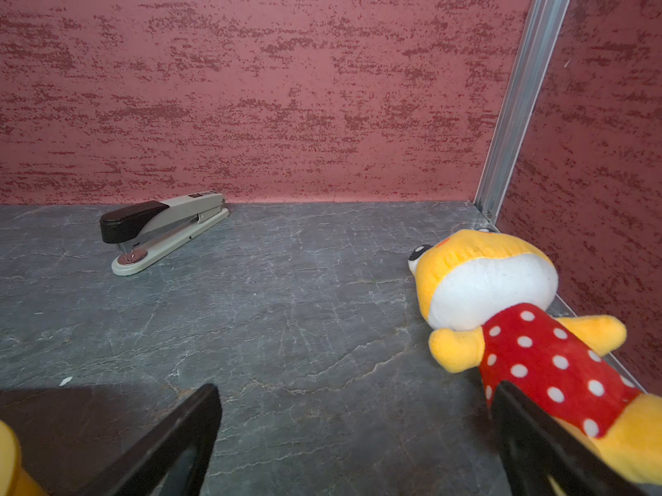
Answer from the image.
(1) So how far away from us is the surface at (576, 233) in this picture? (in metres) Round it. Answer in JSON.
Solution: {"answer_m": 0.33}
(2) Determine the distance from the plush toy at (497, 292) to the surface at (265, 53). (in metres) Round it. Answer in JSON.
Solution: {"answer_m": 0.39}
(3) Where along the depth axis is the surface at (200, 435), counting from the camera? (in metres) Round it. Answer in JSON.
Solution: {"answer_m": 0.09}
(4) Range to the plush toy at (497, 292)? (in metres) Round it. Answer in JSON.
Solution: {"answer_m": 0.20}
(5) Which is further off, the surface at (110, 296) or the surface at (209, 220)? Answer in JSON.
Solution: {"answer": "surface at (209, 220)"}
